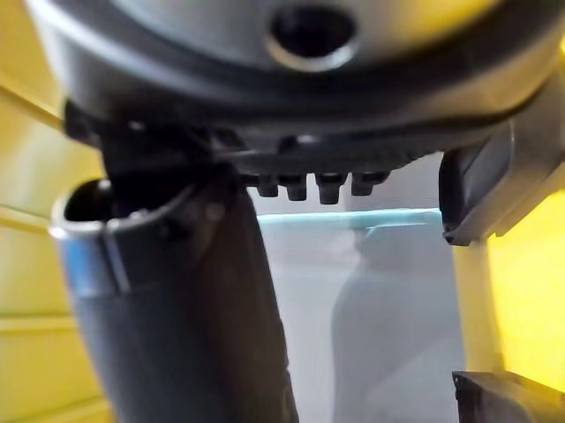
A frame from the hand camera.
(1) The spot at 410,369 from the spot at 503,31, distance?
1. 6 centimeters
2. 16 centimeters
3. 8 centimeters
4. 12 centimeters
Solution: 2.
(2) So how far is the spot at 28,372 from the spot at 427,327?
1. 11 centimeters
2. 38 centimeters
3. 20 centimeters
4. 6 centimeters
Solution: 3.
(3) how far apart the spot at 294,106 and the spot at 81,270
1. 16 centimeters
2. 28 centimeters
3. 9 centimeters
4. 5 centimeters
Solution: 4.
